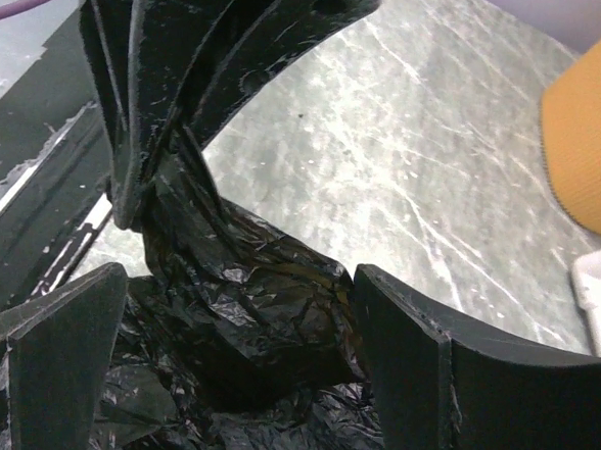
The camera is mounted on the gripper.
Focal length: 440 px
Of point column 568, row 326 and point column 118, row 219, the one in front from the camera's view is point column 118, row 219.
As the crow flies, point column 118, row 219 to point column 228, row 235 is 4.4 centimeters.
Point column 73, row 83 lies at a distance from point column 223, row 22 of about 29.8 centimeters.
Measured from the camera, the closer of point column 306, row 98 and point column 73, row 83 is point column 73, row 83.
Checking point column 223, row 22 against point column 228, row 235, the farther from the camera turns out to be point column 228, row 235.
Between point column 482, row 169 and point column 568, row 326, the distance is 16.2 centimeters.
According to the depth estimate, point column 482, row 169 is 46.1 centimeters from the camera.
